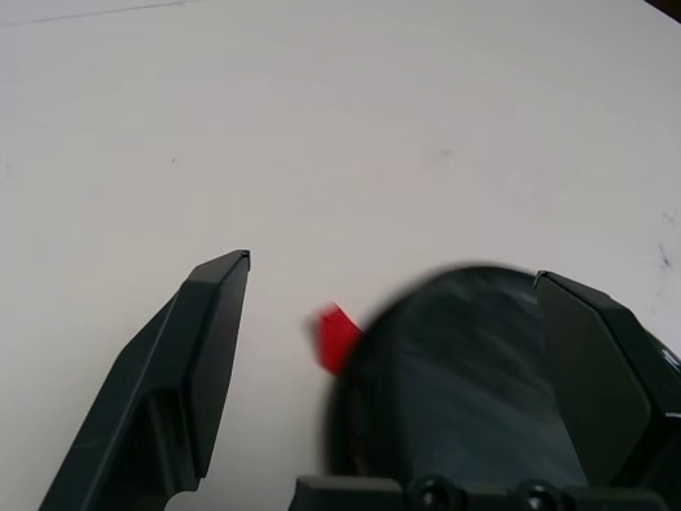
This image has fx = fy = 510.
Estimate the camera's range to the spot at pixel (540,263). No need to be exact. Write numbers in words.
Twenty-eight centimetres.
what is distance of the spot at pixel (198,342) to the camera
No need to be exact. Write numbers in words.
Nine centimetres.
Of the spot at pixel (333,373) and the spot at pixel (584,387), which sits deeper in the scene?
The spot at pixel (333,373).
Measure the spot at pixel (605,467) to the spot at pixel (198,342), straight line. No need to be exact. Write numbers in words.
Seven centimetres.
